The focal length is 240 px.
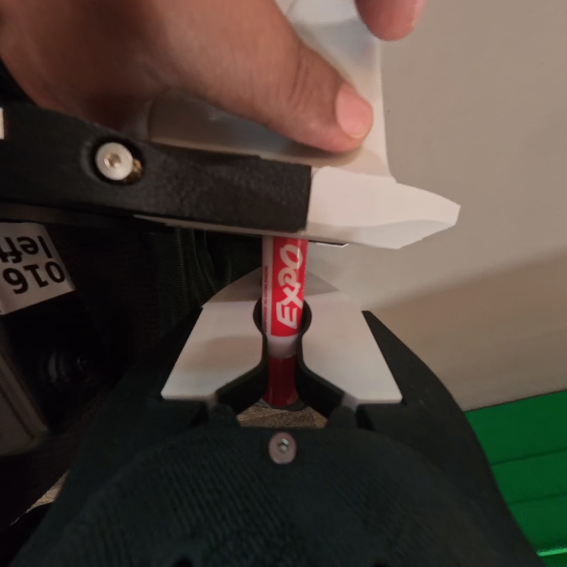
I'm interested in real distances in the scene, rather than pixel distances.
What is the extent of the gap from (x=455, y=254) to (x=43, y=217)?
227mm

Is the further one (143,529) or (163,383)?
(163,383)

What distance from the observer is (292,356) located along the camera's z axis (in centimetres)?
10.0

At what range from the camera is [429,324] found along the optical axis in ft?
0.669

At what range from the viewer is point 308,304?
0.100 m

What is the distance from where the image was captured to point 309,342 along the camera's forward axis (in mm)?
81

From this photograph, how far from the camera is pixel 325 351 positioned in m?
0.078

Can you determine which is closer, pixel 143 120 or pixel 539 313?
pixel 143 120

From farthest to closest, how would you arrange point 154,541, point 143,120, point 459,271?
point 459,271 > point 143,120 > point 154,541

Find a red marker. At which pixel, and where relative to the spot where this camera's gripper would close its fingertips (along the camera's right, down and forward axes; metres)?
(285, 294), offset (0.001, 0.011, -0.056)

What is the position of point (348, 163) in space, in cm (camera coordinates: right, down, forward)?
(1.7, -3.1, 6.2)

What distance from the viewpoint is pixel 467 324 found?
0.668ft

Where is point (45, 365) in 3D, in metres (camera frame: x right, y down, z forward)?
(-0.086, 0.030, 0.086)

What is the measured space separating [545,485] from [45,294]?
0.321 metres

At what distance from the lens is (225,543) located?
0.039 metres

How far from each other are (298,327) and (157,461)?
0.061 metres

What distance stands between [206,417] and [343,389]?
0.038m

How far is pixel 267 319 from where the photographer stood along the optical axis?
0.095 metres
